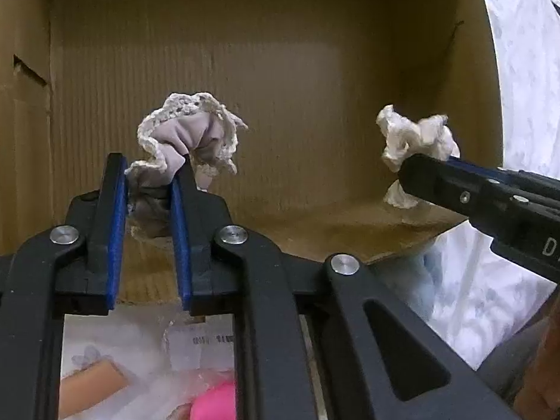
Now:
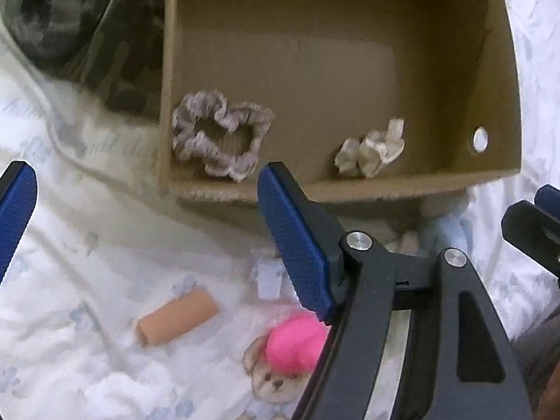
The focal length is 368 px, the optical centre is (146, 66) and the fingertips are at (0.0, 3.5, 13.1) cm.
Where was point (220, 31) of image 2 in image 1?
[109, 48]
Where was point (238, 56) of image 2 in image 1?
[132, 78]
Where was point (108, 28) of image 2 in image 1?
out of view
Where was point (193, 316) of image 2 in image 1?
[99, 389]
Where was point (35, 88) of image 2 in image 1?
out of view
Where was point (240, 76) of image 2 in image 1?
[136, 105]
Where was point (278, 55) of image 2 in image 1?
[186, 72]
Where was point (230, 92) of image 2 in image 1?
[123, 126]
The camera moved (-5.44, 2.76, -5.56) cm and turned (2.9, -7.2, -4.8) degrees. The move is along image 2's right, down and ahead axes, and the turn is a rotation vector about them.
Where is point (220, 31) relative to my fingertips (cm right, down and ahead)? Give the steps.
Same point in image 1: (109, 48)
Lens distortion: small
With the camera's turn undone = (109, 48) rotated by (-2.9, 7.2, 4.8) degrees = (156, 66)
Shift in x = 156 − 220 = -64 px
Pixels from centre = 156 − 146 = 10 px
Depth = (focal length × move right − pixels from centre × move ahead) ÷ shift = (368 × (-5.44) − 10 × (-5.56)) ÷ (-64) = (-2001.92 − (-55.6)) ÷ (-64) = -1946.32 ÷ (-64) = 30.4 cm
Right of the camera = (x − centre x) × depth ÷ focal length = (220 − 146) × 30.4 ÷ 368 = 6.1 cm
Down from the camera = (y − centre y) × depth ÷ focal length = (31 − 66) × 30.4 ÷ 368 = -2.9 cm
From the fingertips = (right, down, depth) − fingertips = (6.1, -2.9, 30.4) − (0.0, 3.5, 13.1) = (6.1, -6.4, 17.3) cm
Between the fingers? no
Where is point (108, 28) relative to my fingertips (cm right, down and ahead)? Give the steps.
Same point in image 1: out of view, so can't triangulate
Depth ≈ 28.1 cm
Right of the camera = (x − centre x) × depth ÷ focal length = (108 − 146) × 28.1 ÷ 368 = -2.9 cm
Down from the camera = (y − centre y) × depth ÷ focal length = (28 − 66) × 28.1 ÷ 368 = -2.9 cm
From the fingertips = (right, down, depth) − fingertips = (-2.9, -2.9, 28.1) − (0.0, 3.5, 13.1) = (-2.9, -6.4, 15.0) cm
Between the fingers? no
